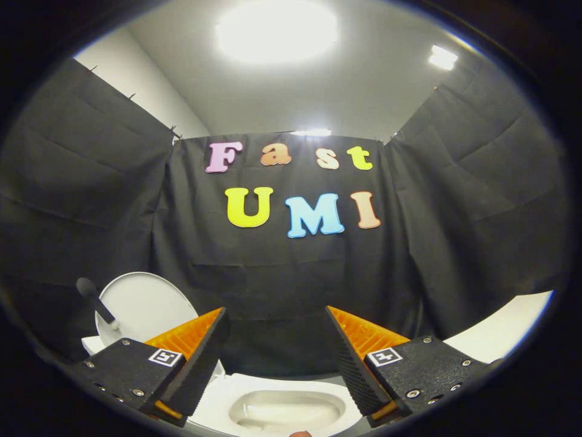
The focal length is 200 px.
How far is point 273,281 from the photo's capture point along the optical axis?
39.71 inches

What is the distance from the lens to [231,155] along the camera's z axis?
1.318m

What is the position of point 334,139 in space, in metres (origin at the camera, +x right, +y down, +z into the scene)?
(0.349, -0.717, 1.443)

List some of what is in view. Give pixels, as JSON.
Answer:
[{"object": "round white lid", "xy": [145, 306]}, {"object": "white toilet bowl", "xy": [276, 409]}, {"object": "dark stick-like handle", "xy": [95, 298]}]

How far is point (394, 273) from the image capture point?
101.7 centimetres

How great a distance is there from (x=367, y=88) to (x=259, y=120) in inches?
60.04

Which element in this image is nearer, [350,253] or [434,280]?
[434,280]

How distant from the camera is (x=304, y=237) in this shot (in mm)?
1121

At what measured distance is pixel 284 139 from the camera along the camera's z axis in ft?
4.707

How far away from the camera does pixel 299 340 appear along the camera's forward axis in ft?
2.935

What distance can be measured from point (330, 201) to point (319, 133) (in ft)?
2.618

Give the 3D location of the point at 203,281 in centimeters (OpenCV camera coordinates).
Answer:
(-46.0, 38.1, 92.5)

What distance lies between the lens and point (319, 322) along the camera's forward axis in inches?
37.18

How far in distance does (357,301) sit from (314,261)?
0.382 metres

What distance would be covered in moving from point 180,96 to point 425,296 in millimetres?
3321

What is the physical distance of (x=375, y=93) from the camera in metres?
1.793

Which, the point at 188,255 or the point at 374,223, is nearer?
the point at 188,255

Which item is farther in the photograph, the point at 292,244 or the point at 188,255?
the point at 292,244
